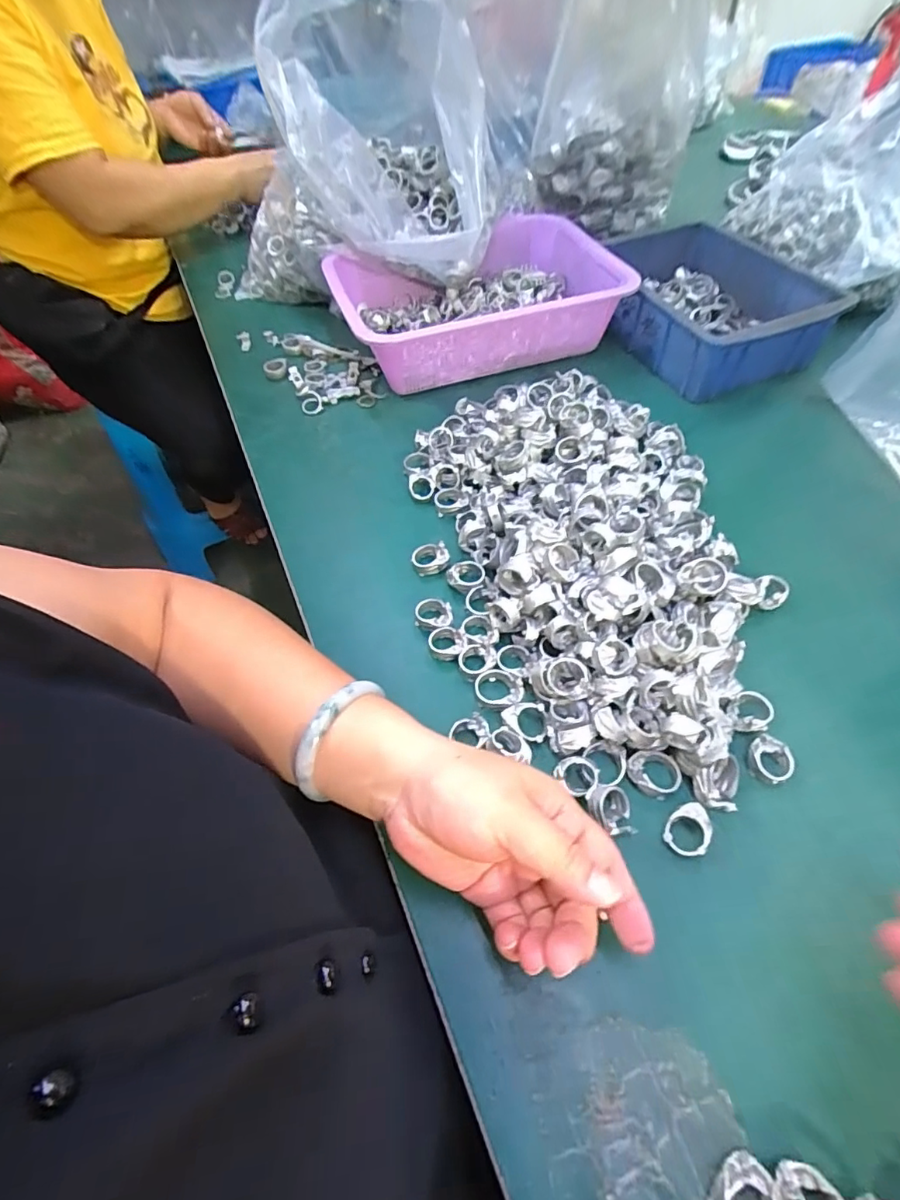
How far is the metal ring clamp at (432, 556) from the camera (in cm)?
42.9
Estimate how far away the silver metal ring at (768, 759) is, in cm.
32.3
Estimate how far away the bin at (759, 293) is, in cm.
59.6
